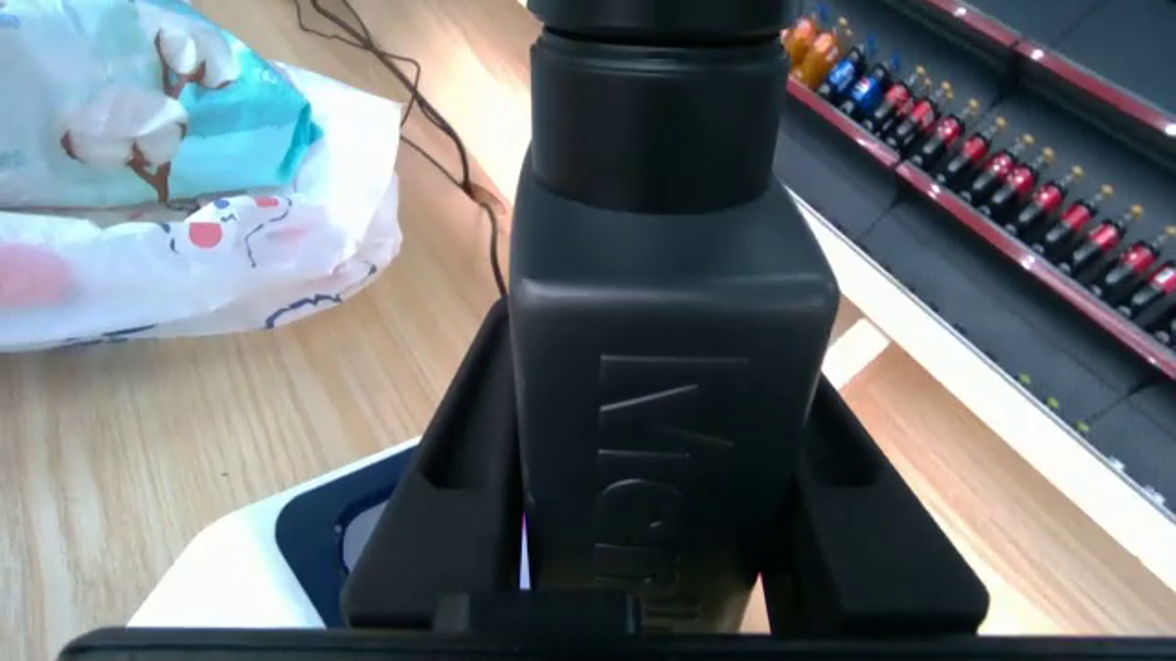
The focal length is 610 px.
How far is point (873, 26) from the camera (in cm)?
176.4
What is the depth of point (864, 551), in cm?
7.1
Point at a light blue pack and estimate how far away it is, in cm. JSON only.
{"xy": [153, 116], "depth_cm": 26.2}
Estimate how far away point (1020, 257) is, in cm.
142.7
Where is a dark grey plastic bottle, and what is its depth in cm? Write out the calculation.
Position in the image: (675, 287)
Edge pixels: (511, 315), (833, 315)
Apparent size = 833 - 511 = 322 px
True size ≈ 3.4 cm
Depth = focal length * true size / apparent size = 610 * 3.4 / 322 = 6.4 cm
